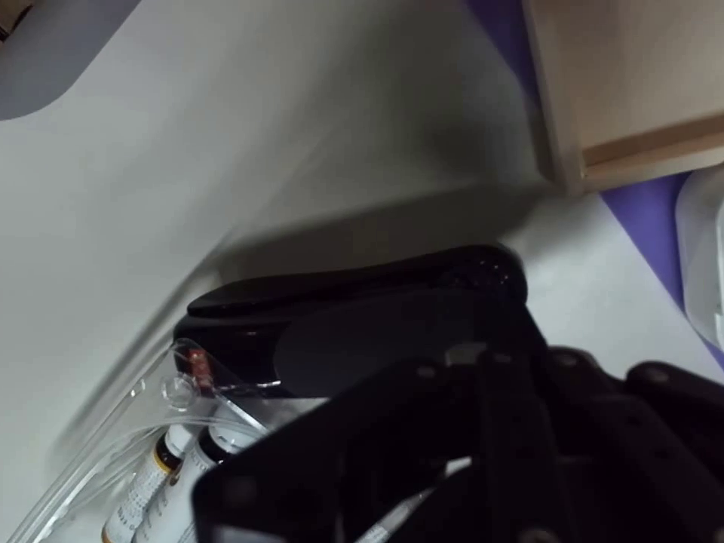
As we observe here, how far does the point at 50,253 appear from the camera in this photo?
254 millimetres

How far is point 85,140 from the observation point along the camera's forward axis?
0.236 meters

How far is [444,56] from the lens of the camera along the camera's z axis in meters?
0.205

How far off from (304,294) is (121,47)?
4.80 inches

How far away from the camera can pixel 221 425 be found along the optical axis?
0.220 meters

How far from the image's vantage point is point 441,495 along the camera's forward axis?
0.087m

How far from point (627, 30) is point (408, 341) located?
0.437 feet

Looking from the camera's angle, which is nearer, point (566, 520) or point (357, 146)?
point (566, 520)

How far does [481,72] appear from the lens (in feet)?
0.671

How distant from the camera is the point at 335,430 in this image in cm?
10.0

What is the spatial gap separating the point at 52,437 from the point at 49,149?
0.139 metres

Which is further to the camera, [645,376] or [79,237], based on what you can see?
[79,237]

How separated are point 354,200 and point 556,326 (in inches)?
3.89

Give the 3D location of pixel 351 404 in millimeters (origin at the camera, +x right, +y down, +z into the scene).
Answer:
(-2, 26, 108)

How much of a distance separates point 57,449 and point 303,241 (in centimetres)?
16.6

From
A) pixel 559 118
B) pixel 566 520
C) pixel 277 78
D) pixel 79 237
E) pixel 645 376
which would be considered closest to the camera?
pixel 566 520

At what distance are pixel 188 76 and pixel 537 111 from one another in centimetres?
13.6

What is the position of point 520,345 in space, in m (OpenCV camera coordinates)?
(0.040, 0.019, 0.135)

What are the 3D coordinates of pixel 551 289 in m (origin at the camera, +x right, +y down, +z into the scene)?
(0.078, 0.007, 0.222)

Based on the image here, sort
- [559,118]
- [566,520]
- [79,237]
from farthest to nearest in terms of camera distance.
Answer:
[79,237], [559,118], [566,520]

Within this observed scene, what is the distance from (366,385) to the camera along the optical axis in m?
0.115

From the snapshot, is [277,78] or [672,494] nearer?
[672,494]

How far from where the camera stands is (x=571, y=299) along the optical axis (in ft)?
0.728
